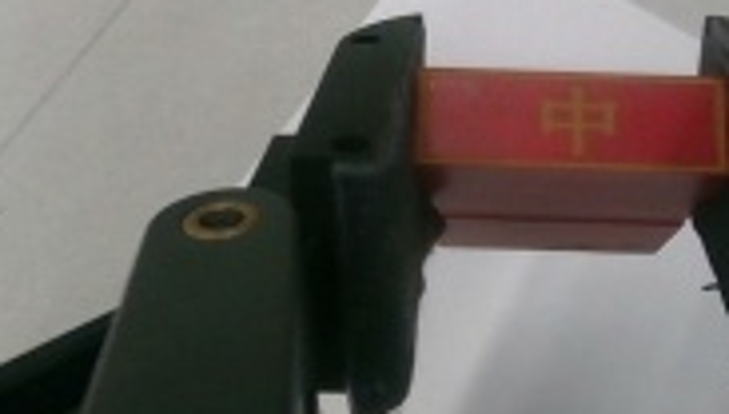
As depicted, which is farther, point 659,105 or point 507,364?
point 507,364

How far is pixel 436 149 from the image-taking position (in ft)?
0.278

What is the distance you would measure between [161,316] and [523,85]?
41 millimetres

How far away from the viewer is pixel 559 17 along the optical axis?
0.619ft

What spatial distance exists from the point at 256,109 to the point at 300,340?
0.128 meters

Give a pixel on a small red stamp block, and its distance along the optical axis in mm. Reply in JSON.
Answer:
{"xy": [571, 149], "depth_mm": 83}

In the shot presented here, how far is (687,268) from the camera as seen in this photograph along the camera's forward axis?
16.8cm

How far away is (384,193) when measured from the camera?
75 millimetres

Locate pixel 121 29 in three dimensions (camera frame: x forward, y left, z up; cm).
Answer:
(19.9, 5.2, 3.9)

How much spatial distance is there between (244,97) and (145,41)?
2.6 cm

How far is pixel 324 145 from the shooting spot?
0.251ft

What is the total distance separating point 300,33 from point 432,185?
0.111 metres

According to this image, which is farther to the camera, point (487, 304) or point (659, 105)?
point (487, 304)

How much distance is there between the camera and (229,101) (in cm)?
19.0

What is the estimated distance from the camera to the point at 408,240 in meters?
0.085

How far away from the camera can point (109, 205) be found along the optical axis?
185 mm

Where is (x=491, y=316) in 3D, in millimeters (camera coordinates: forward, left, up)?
(169, -25, -21)

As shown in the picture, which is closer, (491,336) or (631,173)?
(631,173)
